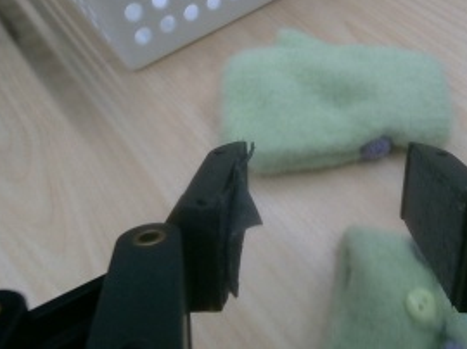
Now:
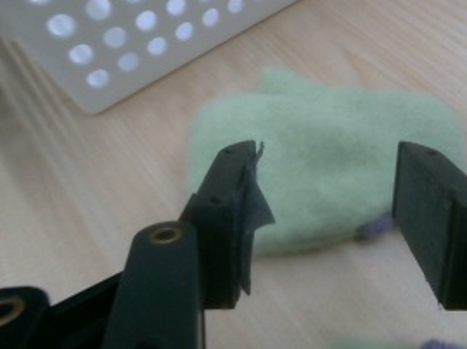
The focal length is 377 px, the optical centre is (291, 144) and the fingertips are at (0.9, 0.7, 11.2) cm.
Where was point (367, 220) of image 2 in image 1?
[369, 139]
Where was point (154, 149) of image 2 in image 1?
[188, 97]
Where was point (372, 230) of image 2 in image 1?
[373, 151]
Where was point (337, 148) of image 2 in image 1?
[344, 86]
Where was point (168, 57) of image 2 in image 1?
[199, 24]
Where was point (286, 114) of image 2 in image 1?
[301, 61]
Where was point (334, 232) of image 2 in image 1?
[342, 149]
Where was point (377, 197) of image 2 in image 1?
[377, 122]
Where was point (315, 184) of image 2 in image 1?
[326, 113]
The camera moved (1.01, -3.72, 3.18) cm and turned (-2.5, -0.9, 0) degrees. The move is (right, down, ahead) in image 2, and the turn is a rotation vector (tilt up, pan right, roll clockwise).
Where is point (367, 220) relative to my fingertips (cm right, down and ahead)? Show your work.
In image 1: (369, 139)
Lens distortion: small
With the camera's turn undone = (369, 139) rotated by (2.5, 0.9, 0) degrees = (375, 122)
Disparity in y = 122 - 220 = -98 px
Pixels from centre = 122 - 144 = -22 px
Depth = (focal length * move down - pixels from centre * move ahead) / disparity = (377 * (-3.72) - (-22) * 3.18) / (-98) = (-1402.44 - (-69.96)) / (-98) = -1332.48 / (-98) = 13.6 cm
Right of the camera = (x - centre x) * depth / focal length = (367 - 291) * 13.6 / 377 = 2.7 cm
Down from the camera = (y - centre y) * depth / focal length = (220 - 144) * 13.6 / 377 = 2.7 cm
Offset = (right, down, depth) - fingertips = (2.7, 2.7, 13.6) - (0.9, 0.7, 11.2) = (1.8, 2.0, 2.4) cm
Between the fingers? no
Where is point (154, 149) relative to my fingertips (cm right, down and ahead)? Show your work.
In image 1: (188, 97)
Lens distortion: small
With the camera's turn undone = (188, 97) rotated by (2.5, 0.9, 0) degrees = (194, 80)
Disparity in y = 80 - 149 = -69 px
Pixels from centre = 80 - 144 = -64 px
Depth = (focal length * move down - pixels from centre * move ahead) / disparity = (377 * (-3.72) - (-64) * 3.18) / (-69) = (-1402.44 - (-203.52)) / (-69) = -1198.92 / (-69) = 17.4 cm
Right of the camera = (x - centre x) * depth / focal length = (154 - 291) * 17.4 / 377 = -6.3 cm
Down from the camera = (y - centre y) * depth / focal length = (149 - 144) * 17.4 / 377 = 0.2 cm
Offset = (right, down, depth) - fingertips = (-6.3, 0.2, 17.4) - (0.9, 0.7, 11.2) = (-7.2, -0.5, 6.2) cm
Between the fingers? no
